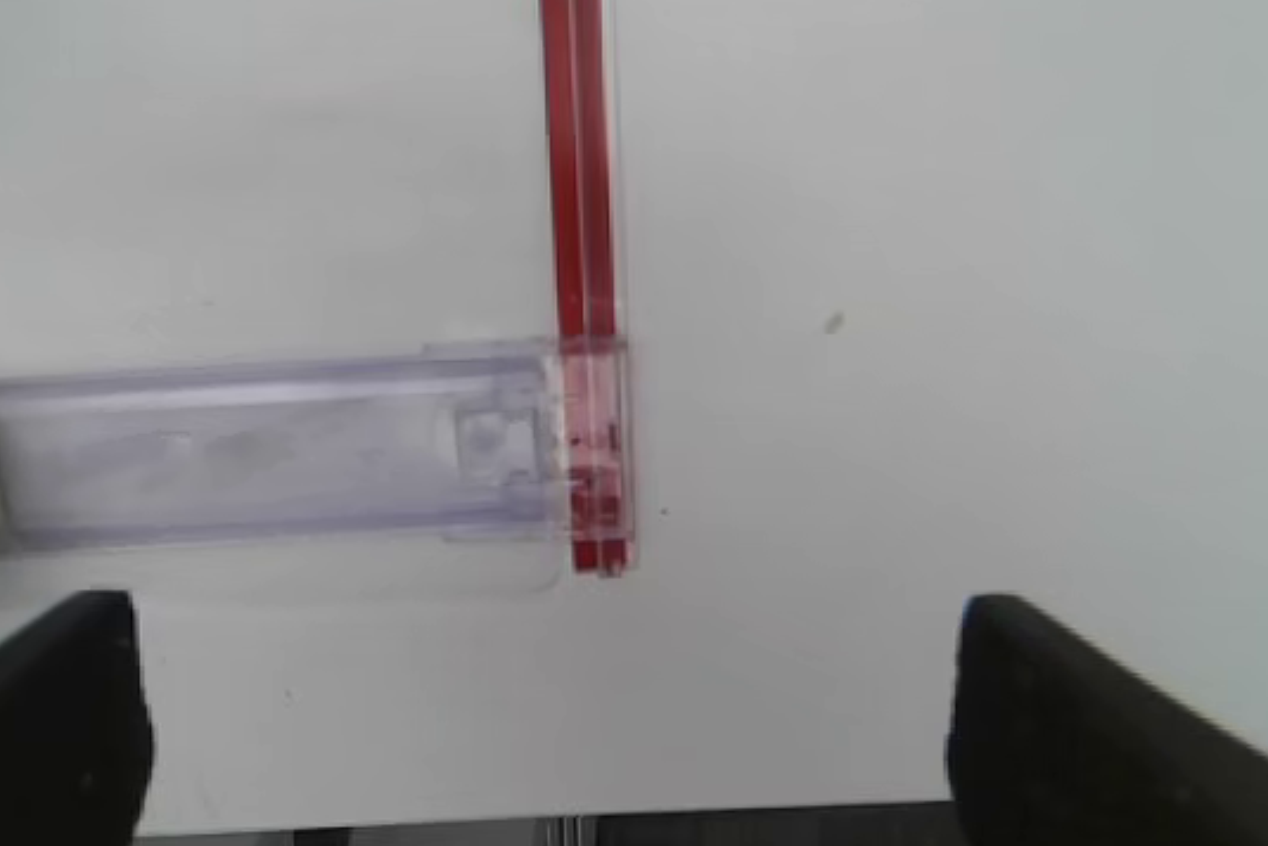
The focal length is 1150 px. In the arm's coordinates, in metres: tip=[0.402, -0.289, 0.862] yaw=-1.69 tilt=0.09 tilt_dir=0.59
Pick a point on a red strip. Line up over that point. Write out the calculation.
Red strip: at (596, 193)
Spot straight below the gripper: (577, 384)
Gap right in the image: about 0.003 m
Gap up in the image: about 0.035 m
Image right, in the arm's axes = (cos(yaw), sin(yaw)) = (cos(-1.69), sin(-1.69)) = (-0.119, -0.993)
Image up, in the arm's axes = (-sin(yaw), cos(yaw)) = (0.993, -0.119)
Move = gap right * image right + gap up * image up = 0.003 * (-0.119, -0.993) + 0.035 * (0.993, -0.119) = (0.034, -0.007) m
New position = tip + move = (0.402, -0.289) + (0.034, -0.007) = (0.436, -0.296) m
Length of the move = sqrt(0.034^2 + (-0.007)^2) = 0.035 m
Lined up already (within 0.02 m)? 0.035 >= 0.02, so no
